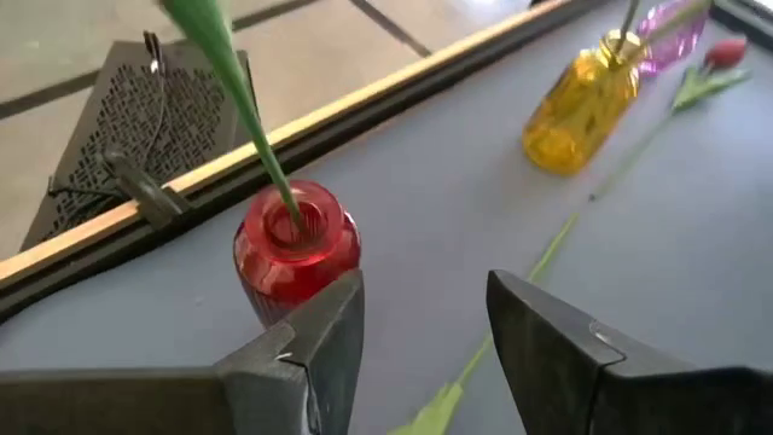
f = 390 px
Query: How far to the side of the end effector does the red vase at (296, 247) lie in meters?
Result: left 0.044 metres
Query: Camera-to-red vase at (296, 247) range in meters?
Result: ~0.141 metres
